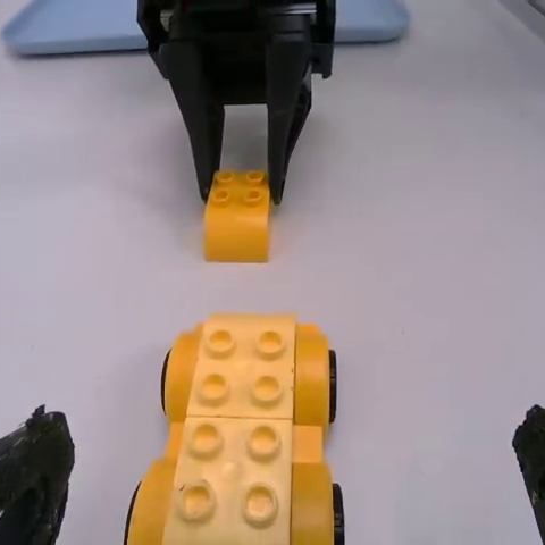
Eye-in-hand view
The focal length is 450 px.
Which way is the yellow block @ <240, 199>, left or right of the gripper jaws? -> Left
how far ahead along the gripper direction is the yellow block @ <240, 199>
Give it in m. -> ~0.148 meters
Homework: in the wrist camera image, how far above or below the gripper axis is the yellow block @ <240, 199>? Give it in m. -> Up 0.009 meters
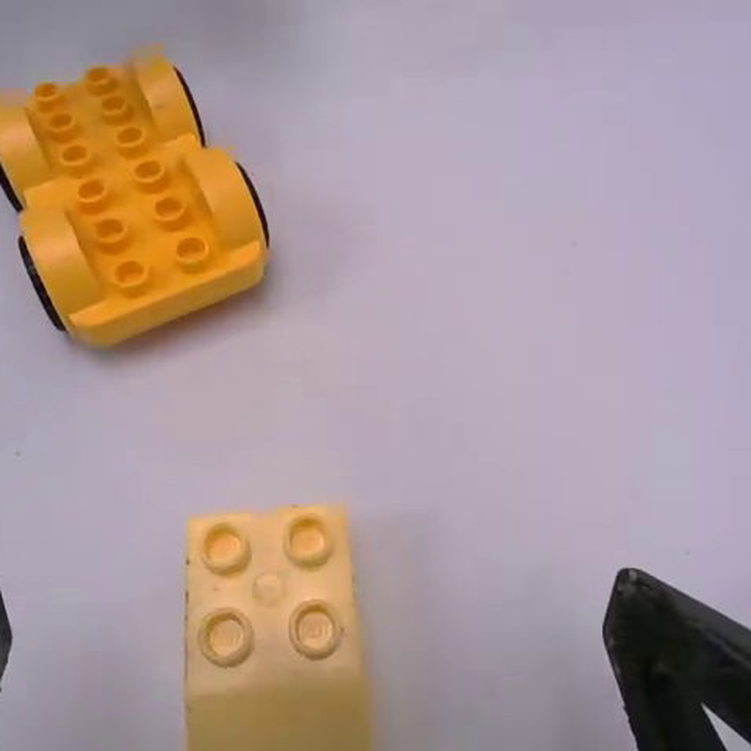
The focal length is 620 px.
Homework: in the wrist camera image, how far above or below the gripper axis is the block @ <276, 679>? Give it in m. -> Down 0.020 meters
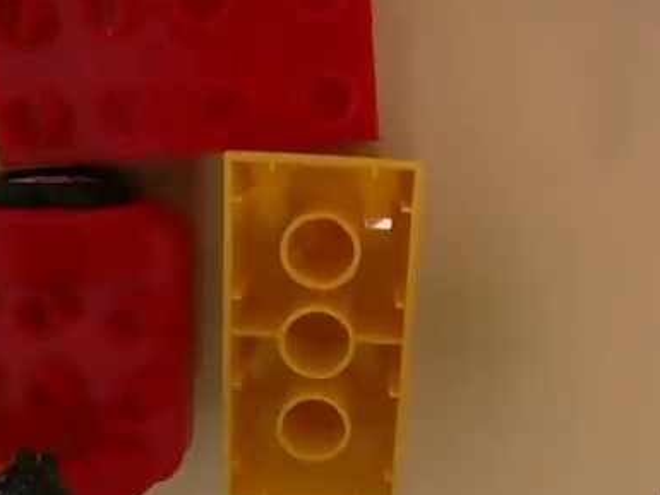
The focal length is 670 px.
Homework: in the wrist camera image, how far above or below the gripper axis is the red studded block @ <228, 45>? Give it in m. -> Up 0.055 meters
